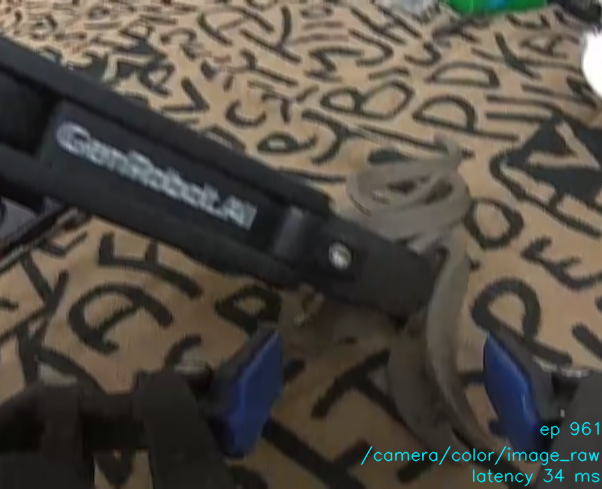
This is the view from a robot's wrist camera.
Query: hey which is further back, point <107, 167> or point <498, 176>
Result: point <498, 176>
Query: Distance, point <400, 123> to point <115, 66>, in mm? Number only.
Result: 193
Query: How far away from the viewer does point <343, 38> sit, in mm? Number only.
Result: 348
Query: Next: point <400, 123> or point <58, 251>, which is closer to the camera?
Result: point <58, 251>
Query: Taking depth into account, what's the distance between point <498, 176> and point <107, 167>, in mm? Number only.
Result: 177
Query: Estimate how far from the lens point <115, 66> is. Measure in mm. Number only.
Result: 357
